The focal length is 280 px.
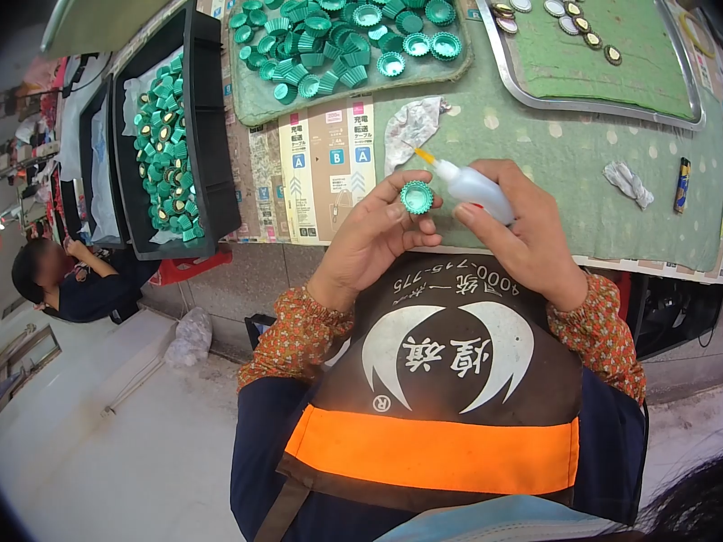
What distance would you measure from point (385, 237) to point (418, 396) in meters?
0.178

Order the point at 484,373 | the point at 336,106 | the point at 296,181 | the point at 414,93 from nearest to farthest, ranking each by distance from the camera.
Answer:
the point at 484,373
the point at 414,93
the point at 336,106
the point at 296,181

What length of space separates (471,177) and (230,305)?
72.53 inches

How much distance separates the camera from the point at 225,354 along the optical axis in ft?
6.155

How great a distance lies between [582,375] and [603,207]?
21.2cm

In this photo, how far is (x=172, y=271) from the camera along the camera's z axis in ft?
3.692

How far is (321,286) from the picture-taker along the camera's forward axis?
1.036 feet

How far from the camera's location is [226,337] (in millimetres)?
1845

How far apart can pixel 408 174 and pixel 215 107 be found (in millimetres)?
333

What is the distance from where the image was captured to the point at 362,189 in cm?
34.9

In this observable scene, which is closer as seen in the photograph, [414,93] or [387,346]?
[387,346]

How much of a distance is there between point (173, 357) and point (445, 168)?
2115mm

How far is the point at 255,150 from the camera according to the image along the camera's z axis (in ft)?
1.248

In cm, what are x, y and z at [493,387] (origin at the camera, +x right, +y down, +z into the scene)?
(10.9, 9.6, 19.7)

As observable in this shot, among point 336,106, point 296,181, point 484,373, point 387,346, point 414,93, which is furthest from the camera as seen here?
point 296,181

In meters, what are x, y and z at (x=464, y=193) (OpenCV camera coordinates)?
(0.082, -0.062, 0.208)

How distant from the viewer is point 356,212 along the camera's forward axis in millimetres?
288

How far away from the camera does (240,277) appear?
1593 mm

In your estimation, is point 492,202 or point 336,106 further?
point 336,106

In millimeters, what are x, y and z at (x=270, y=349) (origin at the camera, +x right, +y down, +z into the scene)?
(-124, 105, 353)

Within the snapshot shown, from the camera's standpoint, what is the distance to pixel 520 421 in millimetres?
169

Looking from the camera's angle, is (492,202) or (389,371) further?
(389,371)

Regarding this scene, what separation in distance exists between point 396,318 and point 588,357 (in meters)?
0.229
